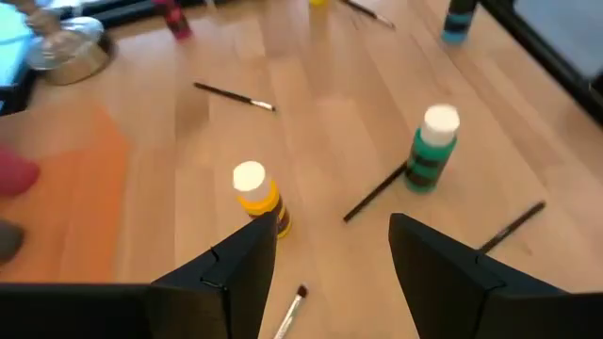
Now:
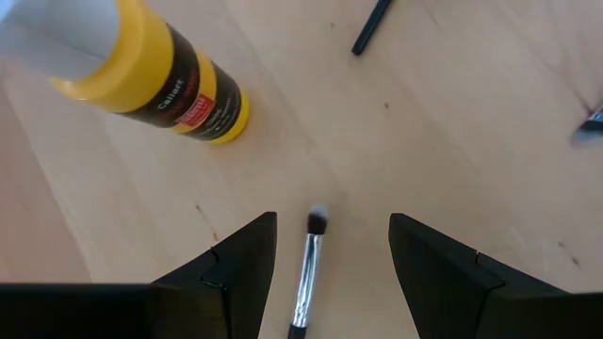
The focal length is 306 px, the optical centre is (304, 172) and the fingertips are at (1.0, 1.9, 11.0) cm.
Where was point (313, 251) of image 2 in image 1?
[295, 307]
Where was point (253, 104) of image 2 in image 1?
[293, 227]
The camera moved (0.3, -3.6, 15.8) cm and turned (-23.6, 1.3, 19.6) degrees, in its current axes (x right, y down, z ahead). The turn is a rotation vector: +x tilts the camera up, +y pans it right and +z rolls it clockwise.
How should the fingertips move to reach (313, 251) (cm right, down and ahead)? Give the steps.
Same point in image 1: (295, 307)
Lens distortion: small
With the camera's turn undone = (295, 307) rotated by (23.6, -1.3, -19.6) degrees = (311, 172)
Parallax in y = 172 − 251 = -79 px
Pixels from centre = 172 − 172 = 0 px
Depth = (focal length × move down − pixels from centre × move ahead) / parallax = (306 × (-3.6) − 0 × 15.8) / (-79) = (-1101.6 − 0) / (-79) = -1101.6 / (-79) = 13.9 cm
Right of the camera = (x − centre x) × depth / focal length = (313 − 304) × 13.9 / 306 = 0.4 cm
Down from the camera = (y − centre y) × depth / focal length = (251 − 172) × 13.9 / 306 = 3.6 cm
From the fingertips = (right, down, depth) − fingertips = (0.4, 3.6, 13.9) − (1.0, 1.9, 11.0) = (-0.6, 1.7, 2.9) cm
If I closed now, would that point be between the fingertips? no
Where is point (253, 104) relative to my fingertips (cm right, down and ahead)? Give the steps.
Same point in image 1: (293, 227)
Lens distortion: small
With the camera's turn undone = (293, 227) rotated by (23.6, -1.3, -19.6) degrees = (283, 103)
Parallax in x = 283 − 253 = 30 px
Pixels from centre = 283 − 304 = -21 px
Depth = (focal length × move right − pixels from centre × move ahead) / parallax = (306 × 0.3 − (-21) × 15.8) / 30 = (91.8 − (-331.8)) / 30 = 423.6 / 30 = 14.1 cm
Right of the camera = (x − centre x) × depth / focal length = (253 − 304) × 14.1 / 306 = -2.4 cm
Down from the camera = (y − centre y) × depth / focal length = (104 − 172) × 14.1 / 306 = -3.1 cm
From the fingertips = (right, down, depth) − fingertips = (-2.4, -3.1, 14.1) − (1.0, 1.9, 11.0) = (-3.4, -5.0, 3.1) cm
If I closed now, would that point be between the fingertips? no
